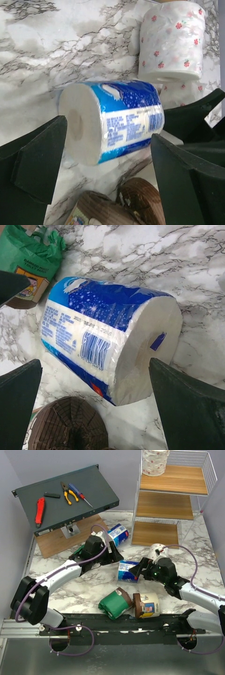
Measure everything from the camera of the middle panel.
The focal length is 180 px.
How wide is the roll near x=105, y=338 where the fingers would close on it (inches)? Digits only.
3.5
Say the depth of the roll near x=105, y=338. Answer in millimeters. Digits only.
132
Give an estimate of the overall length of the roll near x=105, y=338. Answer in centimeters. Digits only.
14.3
